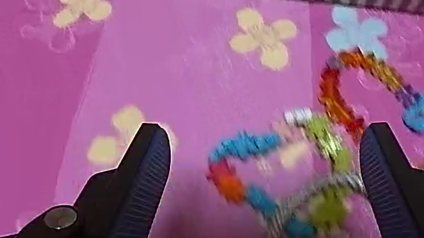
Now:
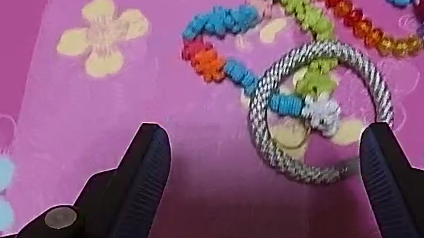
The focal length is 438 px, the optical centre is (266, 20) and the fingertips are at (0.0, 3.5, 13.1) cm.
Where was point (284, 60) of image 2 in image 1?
[303, 188]
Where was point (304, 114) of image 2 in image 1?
out of view
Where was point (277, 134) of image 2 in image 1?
out of view
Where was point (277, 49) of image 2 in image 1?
[297, 176]
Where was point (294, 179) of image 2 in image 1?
out of view
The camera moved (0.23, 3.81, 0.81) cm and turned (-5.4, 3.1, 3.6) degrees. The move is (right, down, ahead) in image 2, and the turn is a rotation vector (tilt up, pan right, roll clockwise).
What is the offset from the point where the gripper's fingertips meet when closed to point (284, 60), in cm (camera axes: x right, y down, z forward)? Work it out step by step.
Match in image 1: (303, 188)
Lens distortion: too large to triangulate
Depth by eye ≈ 17.0 cm
Right of the camera = (x - centre x) × depth / focal length = (284 - 266) × 17.0 / 438 = 0.7 cm
Down from the camera = (y - centre y) × depth / focal length = (60 - 20) × 17.0 / 438 = 1.6 cm
From the fingertips = (right, down, depth) - fingertips = (0.7, 1.6, 17.0) - (0.0, 3.5, 13.1) = (0.7, -1.9, 3.9) cm
Between the fingers? no
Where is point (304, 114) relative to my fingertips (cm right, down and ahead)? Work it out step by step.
Match in image 1: out of view, so can't triangulate
Depth by eye ≈ 15.4 cm
Right of the camera = (x - centre x) × depth / focal length = (304 - 266) × 15.4 / 438 = 1.3 cm
Down from the camera = (y - centre y) × depth / focal length = (114 - 20) × 15.4 / 438 = 3.3 cm
From the fingertips = (right, down, depth) - fingertips = (1.3, 3.3, 15.4) - (0.0, 3.5, 13.1) = (1.3, -0.2, 2.3) cm
Between the fingers? no
